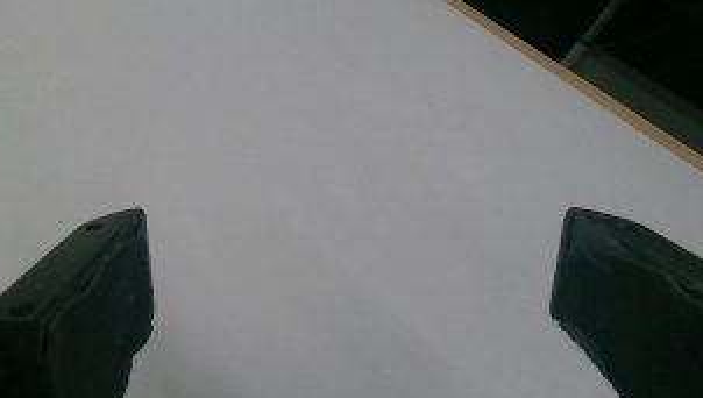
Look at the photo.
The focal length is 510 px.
how far between pixel (508, 303) and pixel (299, 361)
(Unit: centimetres)
9.7
how far between pixel (662, 385) and pixel (576, 57)
(Unit: centimetres)
171.9
how far between pixel (70, 366) and pixel (143, 10)
(Unit: centimetres)
23.8
Is pixel (143, 10) less than 20 cm away from where the picture was taken? Yes or no?
no
How much extra distance from the camera does pixel (641, 105) have compared with pixel (662, 385)? (Unit: centimetres)
151.4
From where this photo was taken, how far away is pixel (70, 366)? (Unit: centimetres)
6.2
Tell me how much more distant pixel (508, 303) is than pixel (299, 361). (Unit: centimetres)
5.6
From the camera, how far is pixel (576, 57)? (Unit: centimetres)
160.6
